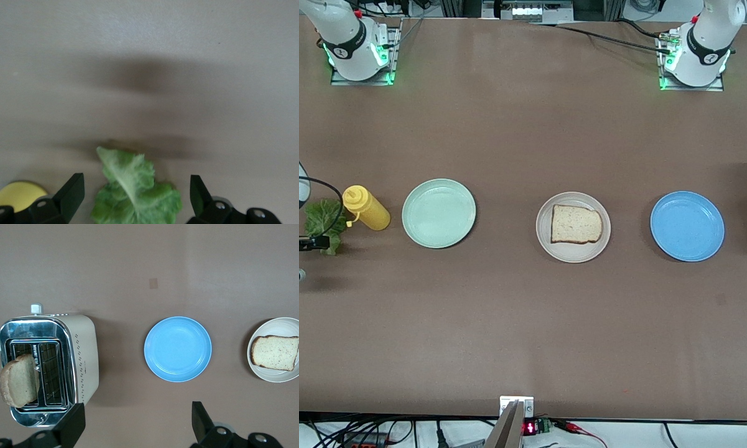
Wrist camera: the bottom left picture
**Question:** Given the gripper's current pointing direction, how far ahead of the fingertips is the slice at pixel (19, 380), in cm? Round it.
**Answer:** 20 centimeters

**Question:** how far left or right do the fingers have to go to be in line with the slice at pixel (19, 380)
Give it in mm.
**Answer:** Left: 257 millimeters

